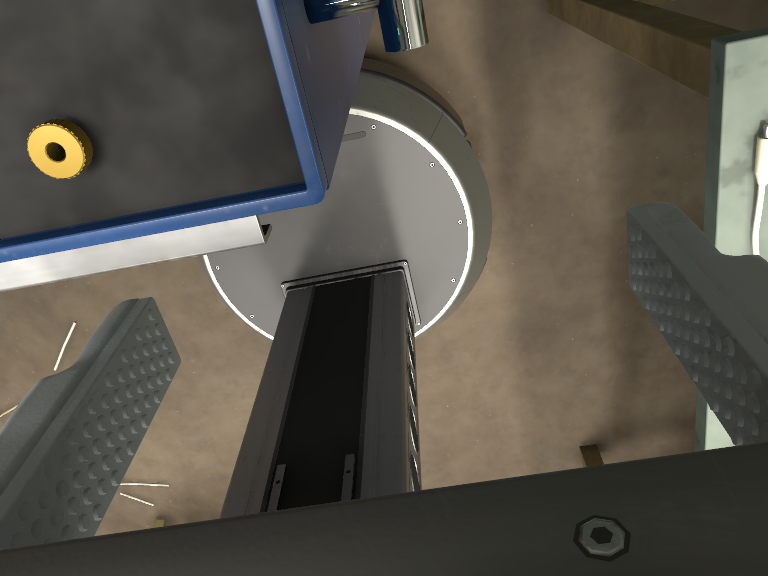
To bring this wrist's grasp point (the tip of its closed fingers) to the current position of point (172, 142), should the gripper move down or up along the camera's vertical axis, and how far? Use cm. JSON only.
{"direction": "up", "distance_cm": 7.0}

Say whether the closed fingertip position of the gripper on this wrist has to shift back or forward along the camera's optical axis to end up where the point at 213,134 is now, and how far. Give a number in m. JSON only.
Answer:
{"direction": "forward", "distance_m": 0.153}

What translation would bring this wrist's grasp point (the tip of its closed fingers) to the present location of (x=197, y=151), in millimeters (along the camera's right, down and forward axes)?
(-91, -66, 157)

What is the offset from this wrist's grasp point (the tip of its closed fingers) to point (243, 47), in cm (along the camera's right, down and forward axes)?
(-6.4, -10.8, 13.4)

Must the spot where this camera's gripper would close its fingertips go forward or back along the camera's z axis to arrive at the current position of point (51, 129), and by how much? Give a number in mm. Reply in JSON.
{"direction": "forward", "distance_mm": 138}

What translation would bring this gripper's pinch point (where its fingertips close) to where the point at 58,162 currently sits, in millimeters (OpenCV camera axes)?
(-152, -59, 146)

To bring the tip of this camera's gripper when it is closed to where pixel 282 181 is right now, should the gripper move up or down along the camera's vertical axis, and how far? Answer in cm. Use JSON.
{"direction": "up", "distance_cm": 5.3}

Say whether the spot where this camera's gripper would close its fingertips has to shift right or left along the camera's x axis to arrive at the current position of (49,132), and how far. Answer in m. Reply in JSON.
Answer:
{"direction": "left", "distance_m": 0.153}

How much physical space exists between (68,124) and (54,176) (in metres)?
0.026

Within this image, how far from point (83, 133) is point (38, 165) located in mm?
26

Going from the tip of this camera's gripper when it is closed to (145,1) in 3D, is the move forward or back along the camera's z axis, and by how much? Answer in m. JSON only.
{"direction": "forward", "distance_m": 0.125}

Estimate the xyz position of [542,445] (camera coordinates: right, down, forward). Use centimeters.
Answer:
(41.1, 40.8, 166.2)

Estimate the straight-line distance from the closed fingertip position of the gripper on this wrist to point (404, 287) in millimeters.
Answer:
938

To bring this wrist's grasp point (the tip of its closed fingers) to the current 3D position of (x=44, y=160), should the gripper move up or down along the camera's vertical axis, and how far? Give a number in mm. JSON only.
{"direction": "up", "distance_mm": 60}

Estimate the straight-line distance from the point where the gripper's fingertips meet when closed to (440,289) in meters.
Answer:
1.004

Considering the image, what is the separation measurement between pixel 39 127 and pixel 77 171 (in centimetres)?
2.4

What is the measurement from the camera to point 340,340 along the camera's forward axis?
956 mm

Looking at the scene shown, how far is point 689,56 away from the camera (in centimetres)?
58.5

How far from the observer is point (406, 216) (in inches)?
42.67

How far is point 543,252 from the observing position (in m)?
1.394
